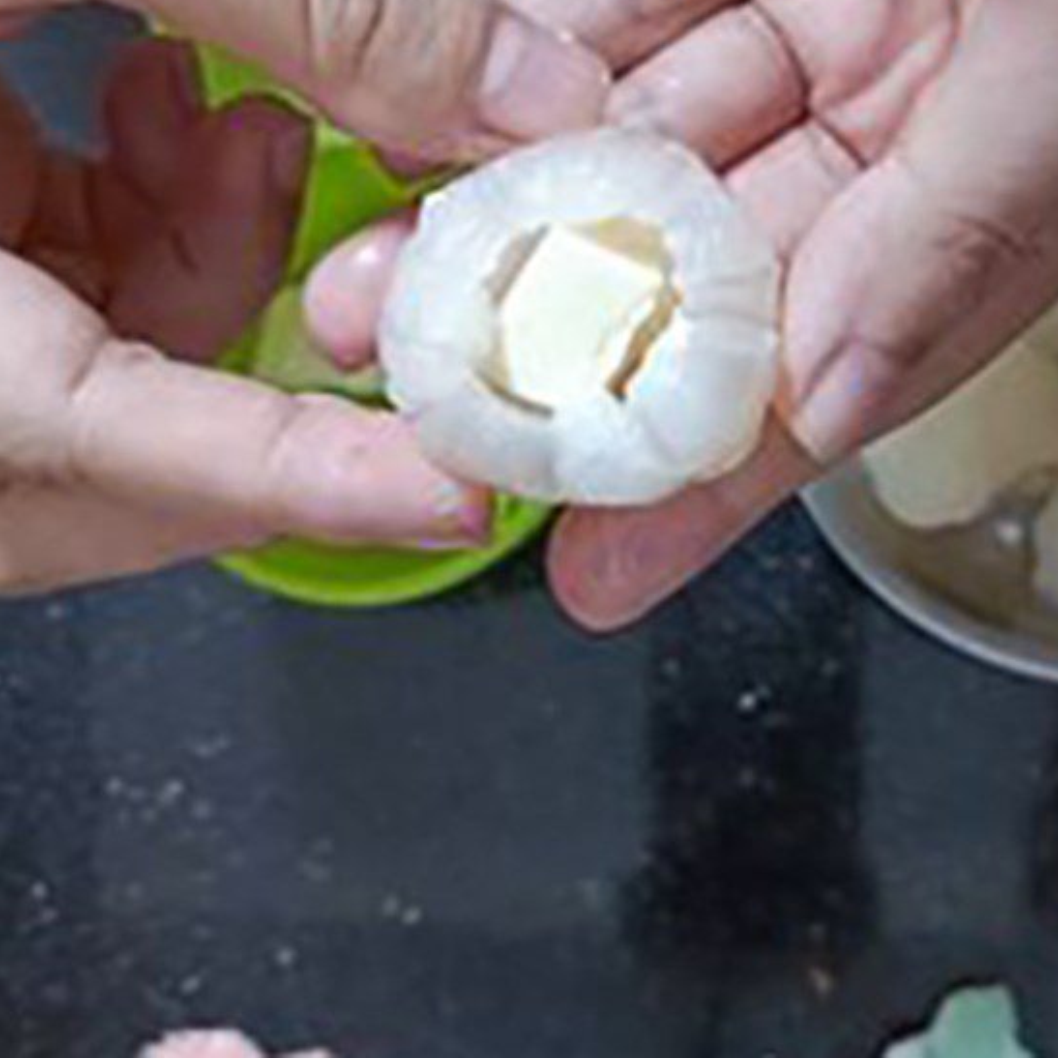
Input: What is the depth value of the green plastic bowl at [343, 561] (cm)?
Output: The camera is 86.0 cm from the green plastic bowl at [343, 561].
